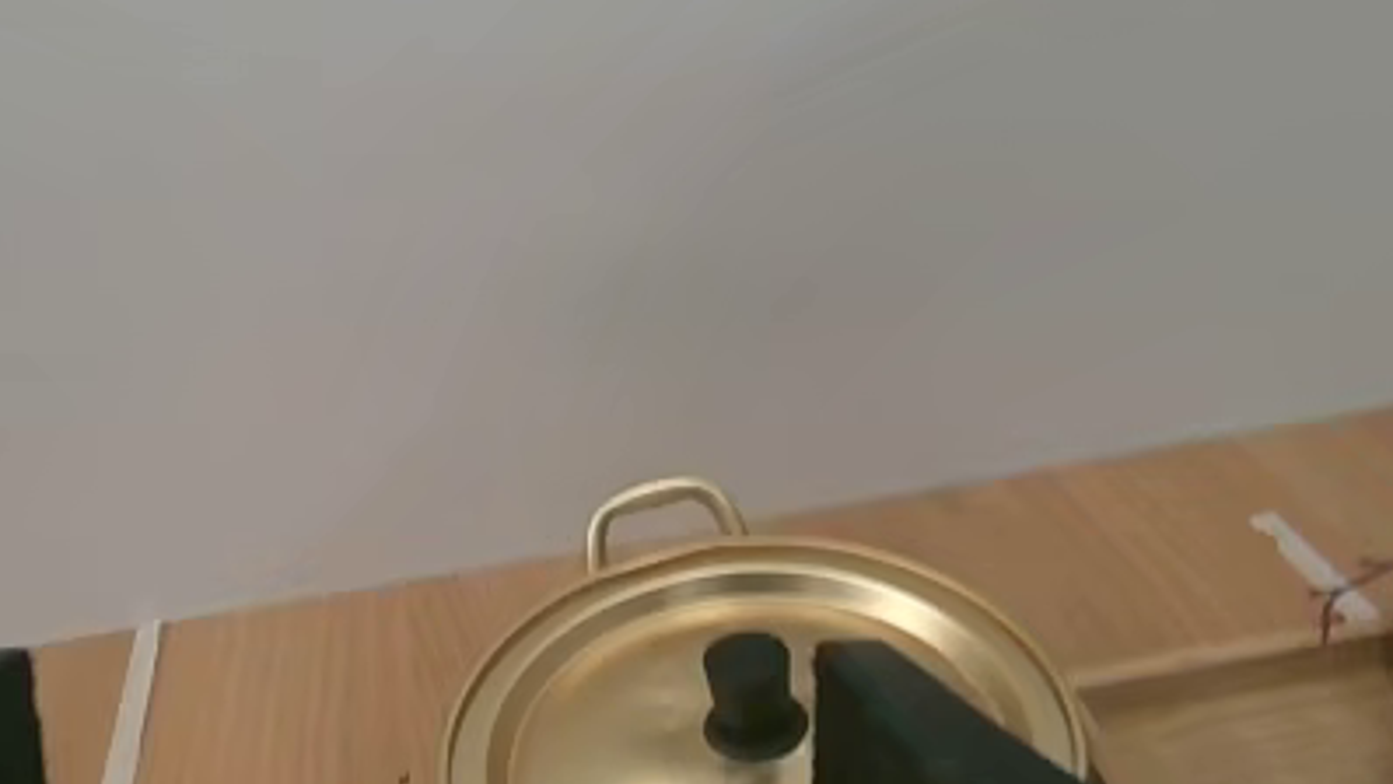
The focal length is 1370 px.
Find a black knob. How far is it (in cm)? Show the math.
Pixel: (750, 694)
Opposite edges: (751, 631), (757, 764)
Size in the image = sqrt((757 - 751)**2 + (764 - 631)**2) = 133 px
Physical size ~ 3.4 cm
Distance from the camera = focal length * physical size / size in the image = 1370 * 3.4 / 133 = 35.0 cm
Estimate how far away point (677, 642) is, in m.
0.404
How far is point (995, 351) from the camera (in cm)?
55.1
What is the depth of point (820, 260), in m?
0.523
